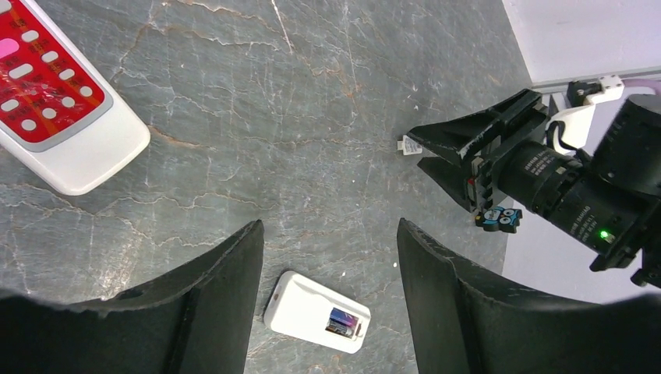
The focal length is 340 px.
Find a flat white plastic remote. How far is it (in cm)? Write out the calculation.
Pixel: (300, 308)
Edge pixels: (307, 340), (330, 289)
Span in the image = sqrt((330 - 307)^2 + (340 - 289)^2) = 56 px
Physical span ≈ 4.7 cm
Depth = focal length * physical span / span in the image = 340 * 4.7 / 56 = 28.5 cm
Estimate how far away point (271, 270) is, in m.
0.28
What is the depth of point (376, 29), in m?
0.36
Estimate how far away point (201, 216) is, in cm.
23.2
